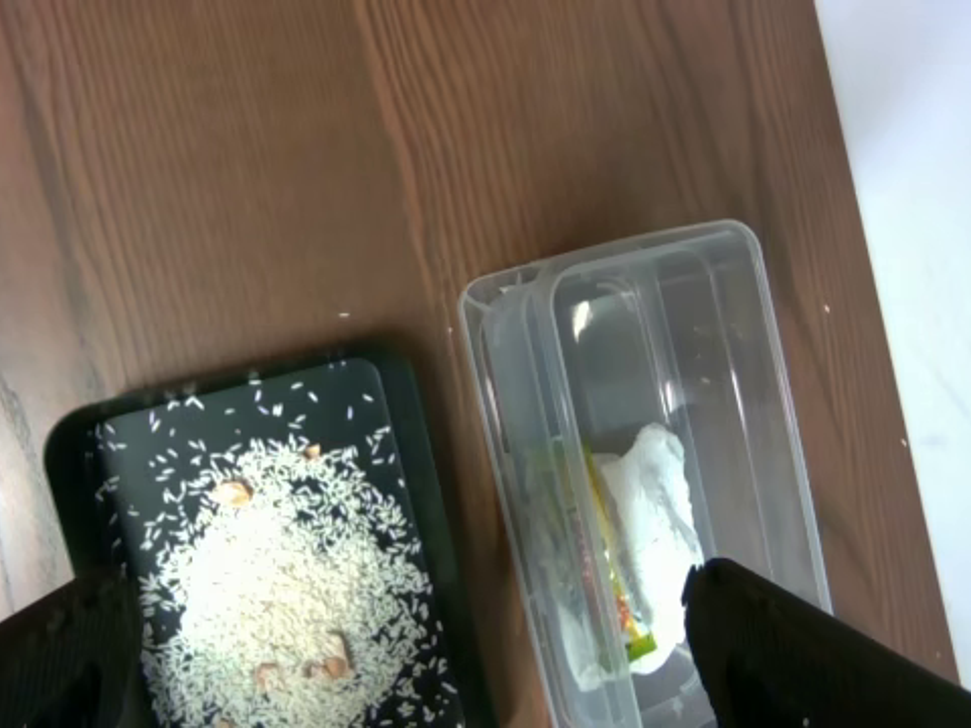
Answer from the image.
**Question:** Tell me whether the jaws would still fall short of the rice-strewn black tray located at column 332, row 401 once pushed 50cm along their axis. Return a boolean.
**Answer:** false

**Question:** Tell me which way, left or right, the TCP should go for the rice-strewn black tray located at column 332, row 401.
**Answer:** left

